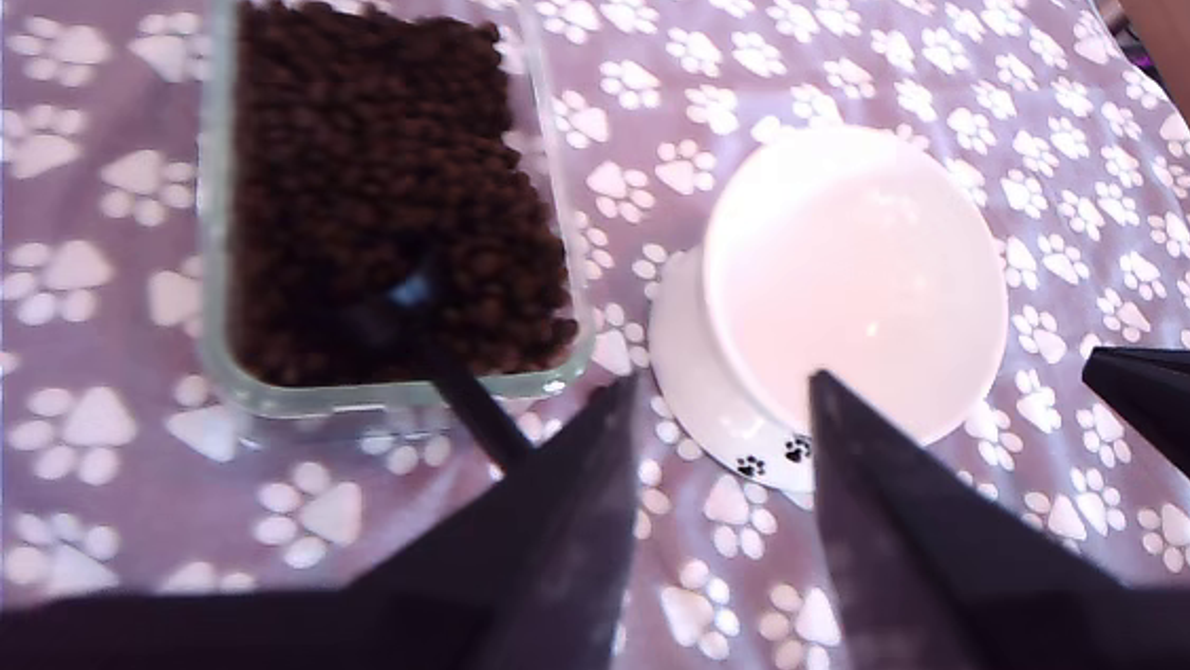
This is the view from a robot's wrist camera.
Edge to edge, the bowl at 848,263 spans 6.0 inches.
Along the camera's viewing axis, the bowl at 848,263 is 16.2 inches out.
